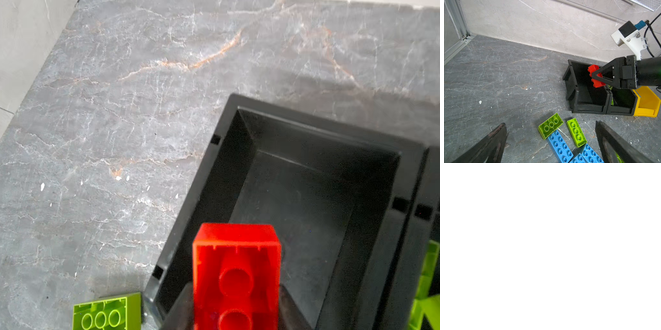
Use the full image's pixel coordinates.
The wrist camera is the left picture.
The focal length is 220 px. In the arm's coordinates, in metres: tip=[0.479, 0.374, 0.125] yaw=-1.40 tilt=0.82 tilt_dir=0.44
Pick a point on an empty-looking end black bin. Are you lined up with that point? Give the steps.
Empty-looking end black bin: pixel (318, 124)
Spot straight below the gripper: (234, 293)
Offset right in the picture ~ 0.046 m
Offset up in the picture ~ 0.084 m
Picture right, in the arm's axes = (cos(yaw), sin(yaw)) = (cos(-1.40), sin(-1.40)) = (0.170, -0.985)
Picture up, in the arm's axes = (-sin(yaw), cos(yaw)) = (0.985, 0.170)
Move = offset right * picture right + offset up * picture up = 0.046 * (0.170, -0.985) + 0.084 * (0.985, 0.170) = (0.091, -0.031) m
New position = tip + move = (0.479, 0.374) + (0.091, -0.031) = (0.570, 0.343) m
Length of the move = sqrt(0.091**2 + (-0.031)**2) = 0.096 m
Lined up (within 0.02 m)? 0.096 >= 0.02, so no
